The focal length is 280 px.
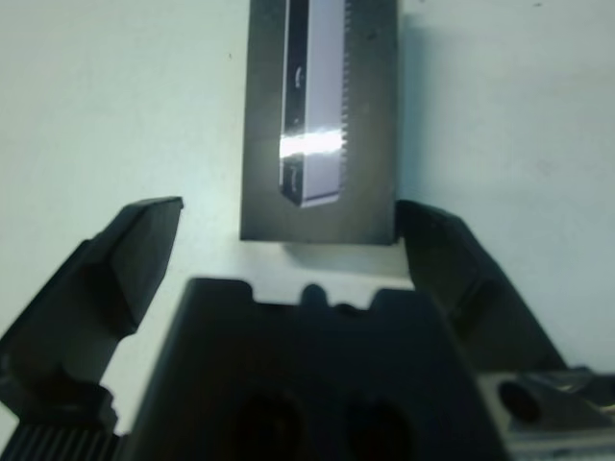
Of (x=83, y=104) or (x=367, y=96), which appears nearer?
(x=367, y=96)

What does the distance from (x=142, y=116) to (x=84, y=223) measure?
6.2cm

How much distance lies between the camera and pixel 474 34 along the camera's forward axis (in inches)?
4.32

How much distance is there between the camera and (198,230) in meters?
0.13

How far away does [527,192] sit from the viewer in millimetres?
95

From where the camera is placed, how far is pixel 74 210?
0.14 metres

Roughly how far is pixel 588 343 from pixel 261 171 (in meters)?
0.12

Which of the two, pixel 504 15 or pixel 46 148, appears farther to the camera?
pixel 46 148

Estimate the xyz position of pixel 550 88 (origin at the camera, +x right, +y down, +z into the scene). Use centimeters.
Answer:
(9.3, -5.2, 10.0)

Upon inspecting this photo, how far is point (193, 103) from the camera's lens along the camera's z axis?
139 mm

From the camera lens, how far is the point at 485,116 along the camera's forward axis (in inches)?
4.04

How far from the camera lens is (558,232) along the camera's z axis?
0.09 meters

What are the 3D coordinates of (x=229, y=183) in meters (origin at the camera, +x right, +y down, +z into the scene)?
(-0.029, -0.022, 0.127)

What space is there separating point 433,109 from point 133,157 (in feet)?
0.46

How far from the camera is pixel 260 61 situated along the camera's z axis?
0.358 feet
